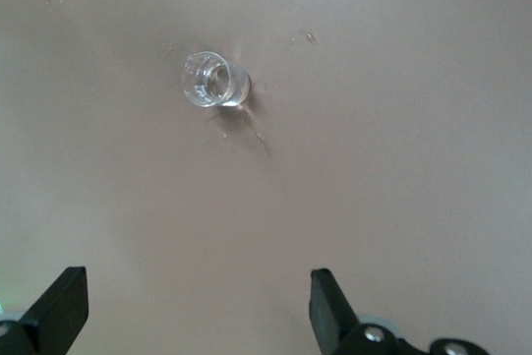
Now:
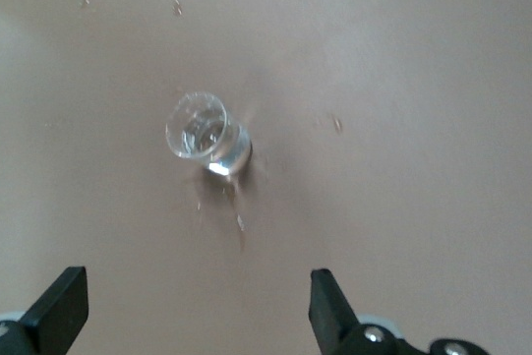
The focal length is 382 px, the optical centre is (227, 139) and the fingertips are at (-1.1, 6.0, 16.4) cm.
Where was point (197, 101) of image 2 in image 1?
[198, 59]
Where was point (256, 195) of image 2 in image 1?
[265, 111]
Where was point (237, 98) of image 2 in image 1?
[223, 41]
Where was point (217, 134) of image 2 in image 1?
[221, 77]
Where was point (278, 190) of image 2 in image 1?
[282, 102]
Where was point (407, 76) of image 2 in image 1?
out of view
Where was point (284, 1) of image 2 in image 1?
out of view
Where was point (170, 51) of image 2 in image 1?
[149, 18]
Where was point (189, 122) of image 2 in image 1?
[198, 78]
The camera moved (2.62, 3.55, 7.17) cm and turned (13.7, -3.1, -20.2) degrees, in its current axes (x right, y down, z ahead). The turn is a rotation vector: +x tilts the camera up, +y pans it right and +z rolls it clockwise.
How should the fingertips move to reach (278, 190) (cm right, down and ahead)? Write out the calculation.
In image 1: (282, 102)
Lens distortion: small
Corrected for the turn = (282, 102) rotated by (-13.7, 3.1, 20.2) degrees = (297, 218)
Parallax in y = 218 - 190 = 28 px
Pixels from centre = 218 - 139 = 79 px
Depth = (focal length * move down - pixels from centre * move ahead) / parallax = (382 * 3.55 - 79 * 7.17) / 28 = (1356.1 - 566.43) / 28 = 789.67 / 28 = 28.2 cm
Right of the camera = (x - centre x) * depth / focal length = (278 - 227) * 28.2 / 382 = 3.8 cm
Down from the camera = (y - centre y) * depth / focal length = (190 - 139) * 28.2 / 382 = 3.8 cm
Offset = (right, down, depth) - fingertips = (3.8, 3.8, 28.2) - (-1.1, 6.0, 16.4) = (4.9, -2.2, 11.8) cm
Between the fingers? no
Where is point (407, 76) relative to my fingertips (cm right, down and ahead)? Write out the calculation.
In image 1: out of view, so can't triangulate
Depth ~ 27.8 cm
Right of the camera = (x - centre x) * depth / focal length = (407 - 227) * 27.8 / 382 = 13.1 cm
Down from the camera = (y - centre y) * depth / focal length = (76 - 139) * 27.8 / 382 = -4.6 cm
Offset = (right, down, depth) - fingertips = (13.1, -4.6, 27.8) - (-1.1, 6.0, 16.4) = (14.2, -10.6, 11.4) cm
Between the fingers? no
